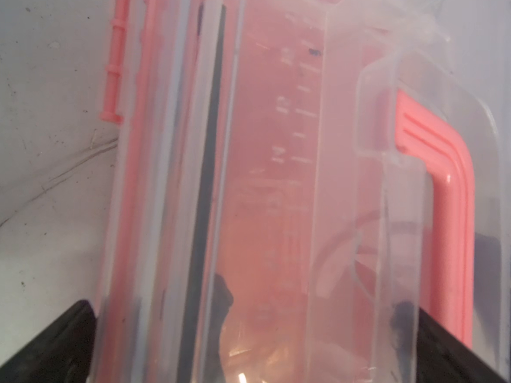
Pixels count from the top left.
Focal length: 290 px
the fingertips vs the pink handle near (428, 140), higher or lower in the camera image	lower
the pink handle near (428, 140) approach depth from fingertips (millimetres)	14
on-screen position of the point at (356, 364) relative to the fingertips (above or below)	below
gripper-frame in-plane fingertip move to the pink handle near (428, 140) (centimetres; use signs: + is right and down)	5, -5
